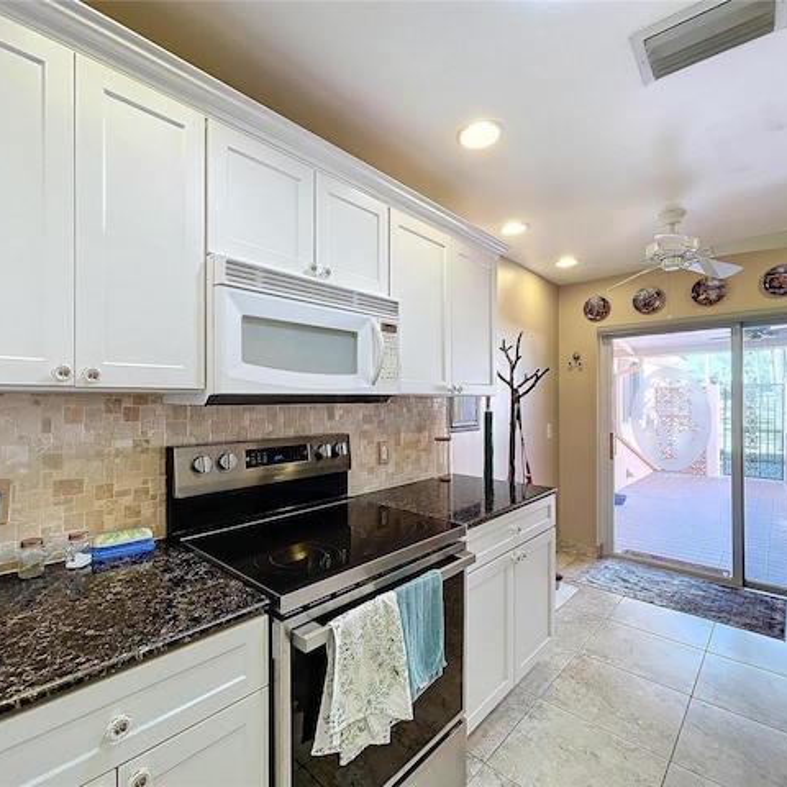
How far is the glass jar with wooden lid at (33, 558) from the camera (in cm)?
121.8
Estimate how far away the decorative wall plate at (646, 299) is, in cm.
373.6
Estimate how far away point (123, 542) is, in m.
1.37
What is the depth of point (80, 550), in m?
1.30
